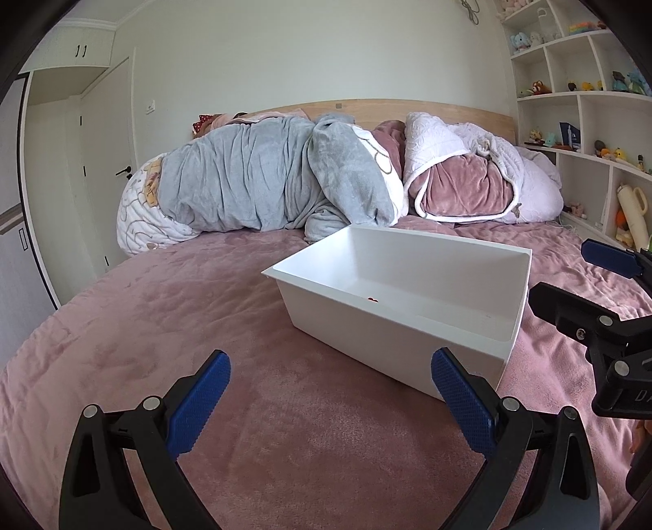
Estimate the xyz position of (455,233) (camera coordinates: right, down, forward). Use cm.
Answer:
(37.4, -14.1, 66.3)

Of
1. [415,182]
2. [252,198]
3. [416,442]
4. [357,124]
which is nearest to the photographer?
[416,442]

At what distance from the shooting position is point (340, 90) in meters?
1.035

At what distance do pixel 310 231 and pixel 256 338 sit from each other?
41.6 cm

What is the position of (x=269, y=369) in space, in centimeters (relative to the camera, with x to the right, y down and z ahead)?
(-7.1, 10.7, 28.5)

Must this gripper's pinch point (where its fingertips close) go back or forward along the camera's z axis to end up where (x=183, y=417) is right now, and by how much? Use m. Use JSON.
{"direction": "back", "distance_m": 0.067}

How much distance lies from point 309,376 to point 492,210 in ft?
2.636

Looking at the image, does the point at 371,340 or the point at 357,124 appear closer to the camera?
the point at 371,340

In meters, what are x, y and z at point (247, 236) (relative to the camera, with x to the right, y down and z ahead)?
(-0.275, -0.153, 0.806)

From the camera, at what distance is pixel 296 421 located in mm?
213

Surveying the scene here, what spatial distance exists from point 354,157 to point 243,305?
17.51 inches

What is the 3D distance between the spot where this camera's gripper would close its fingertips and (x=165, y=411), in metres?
0.088

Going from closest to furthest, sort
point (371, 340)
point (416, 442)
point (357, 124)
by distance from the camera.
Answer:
point (416, 442) < point (371, 340) < point (357, 124)

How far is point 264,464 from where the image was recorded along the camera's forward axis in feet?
0.571

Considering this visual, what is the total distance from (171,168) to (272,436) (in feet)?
2.984

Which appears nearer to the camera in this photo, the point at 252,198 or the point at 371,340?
the point at 371,340

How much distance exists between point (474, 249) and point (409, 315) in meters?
0.160

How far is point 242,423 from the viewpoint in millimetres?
218

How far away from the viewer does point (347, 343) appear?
0.272 m

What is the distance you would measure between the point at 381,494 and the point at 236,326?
0.313m

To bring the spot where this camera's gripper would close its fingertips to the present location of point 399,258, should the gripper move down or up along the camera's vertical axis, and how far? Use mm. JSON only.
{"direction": "up", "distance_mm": 69}

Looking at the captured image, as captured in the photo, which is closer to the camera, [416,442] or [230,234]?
[416,442]

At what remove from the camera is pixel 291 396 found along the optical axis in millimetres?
242

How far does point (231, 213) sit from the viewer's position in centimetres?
77.1

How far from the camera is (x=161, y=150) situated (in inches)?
49.15

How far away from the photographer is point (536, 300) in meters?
0.093

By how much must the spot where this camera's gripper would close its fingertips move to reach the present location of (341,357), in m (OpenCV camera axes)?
(0.016, 0.054, 0.155)
